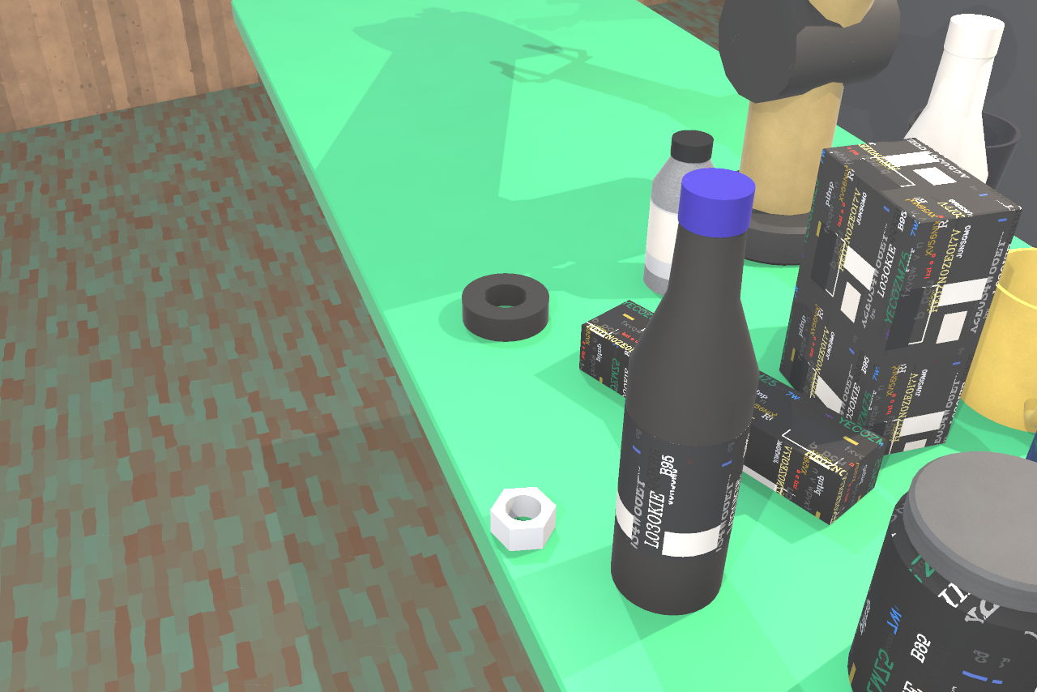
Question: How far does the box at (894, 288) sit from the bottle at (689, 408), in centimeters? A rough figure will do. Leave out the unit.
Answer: 18

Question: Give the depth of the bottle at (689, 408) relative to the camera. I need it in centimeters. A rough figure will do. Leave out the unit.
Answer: 44

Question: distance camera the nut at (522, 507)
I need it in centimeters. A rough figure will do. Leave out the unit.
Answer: 57

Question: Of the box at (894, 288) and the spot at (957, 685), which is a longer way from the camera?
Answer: box at (894, 288)

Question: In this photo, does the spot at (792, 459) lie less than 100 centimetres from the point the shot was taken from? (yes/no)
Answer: Yes.

